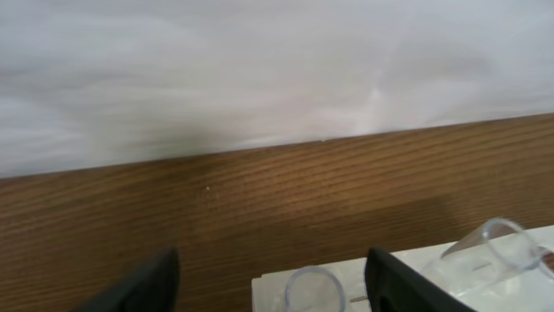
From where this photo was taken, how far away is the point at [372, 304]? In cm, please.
roughly 8.7 cm
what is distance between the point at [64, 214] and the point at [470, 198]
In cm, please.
roughly 34.8 cm
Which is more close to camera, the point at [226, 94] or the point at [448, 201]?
the point at [226, 94]
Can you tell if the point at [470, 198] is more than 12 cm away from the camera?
yes
